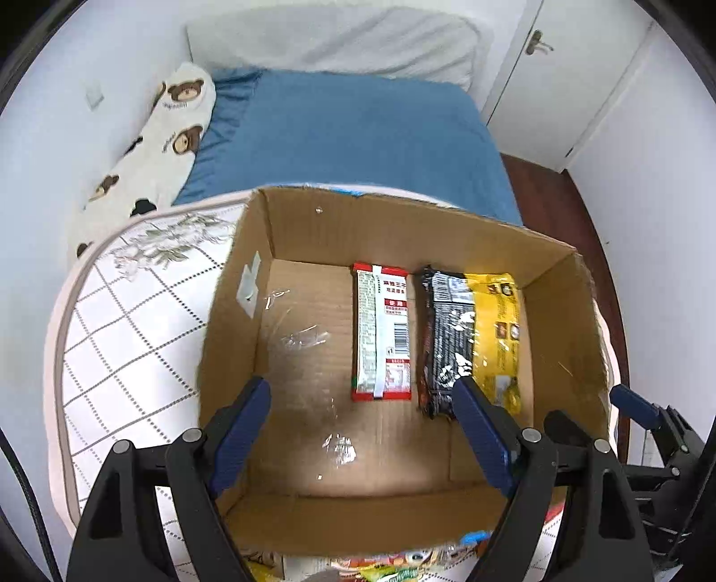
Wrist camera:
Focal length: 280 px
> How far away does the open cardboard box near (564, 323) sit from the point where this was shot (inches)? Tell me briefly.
The camera sees the open cardboard box near (564, 323) at a depth of 10 in.
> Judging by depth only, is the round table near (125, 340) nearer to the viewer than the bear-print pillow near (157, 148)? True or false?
True
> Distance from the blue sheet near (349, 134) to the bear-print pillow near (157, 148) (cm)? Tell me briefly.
Straight-line distance, the bear-print pillow near (157, 148) to the blue sheet near (349, 134): 73 cm.
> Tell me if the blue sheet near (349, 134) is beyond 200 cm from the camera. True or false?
False
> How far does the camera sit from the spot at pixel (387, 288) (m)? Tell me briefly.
The camera is separated from the spot at pixel (387, 288) by 0.28 m.
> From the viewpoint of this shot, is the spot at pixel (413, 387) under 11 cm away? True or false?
False
